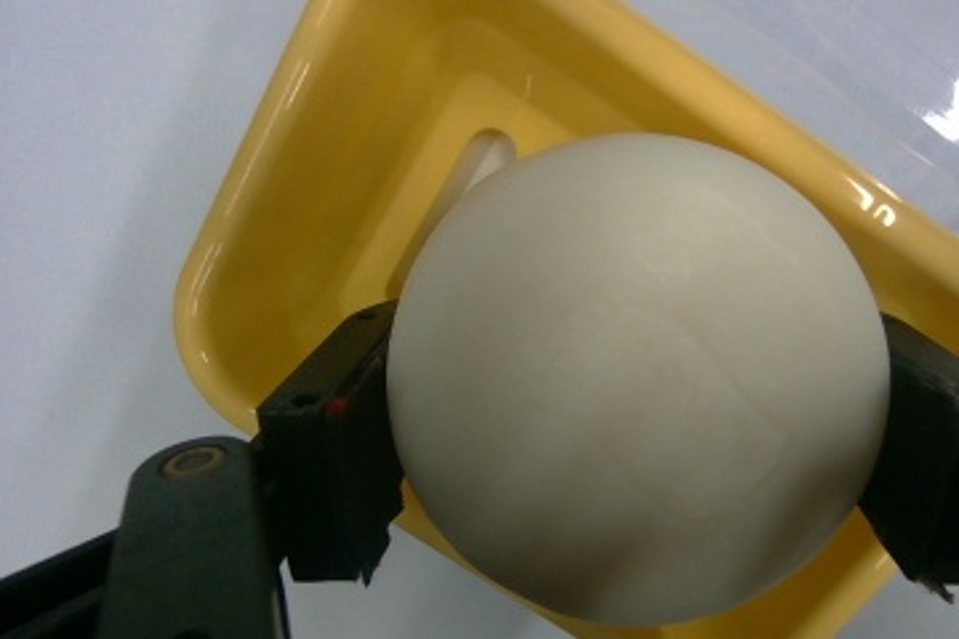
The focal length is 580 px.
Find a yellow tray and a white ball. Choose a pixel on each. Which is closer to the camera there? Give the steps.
Yellow tray: at (408, 73), depth ≈ 11.1 cm
White ball: at (640, 368), depth ≈ 6.8 cm
Compare the depths: 6.8 < 11.1
Closer: white ball
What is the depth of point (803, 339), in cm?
6.9
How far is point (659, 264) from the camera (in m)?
0.067
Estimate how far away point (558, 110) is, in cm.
11.8
